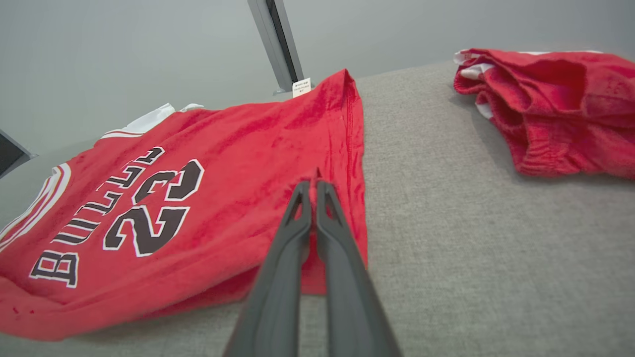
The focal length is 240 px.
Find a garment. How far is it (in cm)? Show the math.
Pixel: (556, 95)
Opposite edges: (543, 175), (546, 53)
Span in pixels = sqrt((546 - 543)^2 + (175 - 53)^2) = 122 px
Real span ≈ 7.2 cm
Depth = focal length * real span / span in pixels = 240 * 7.2 / 122 = 14.2 cm
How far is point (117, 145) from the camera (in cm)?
32.0
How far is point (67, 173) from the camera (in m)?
0.29
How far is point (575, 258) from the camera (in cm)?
11.9
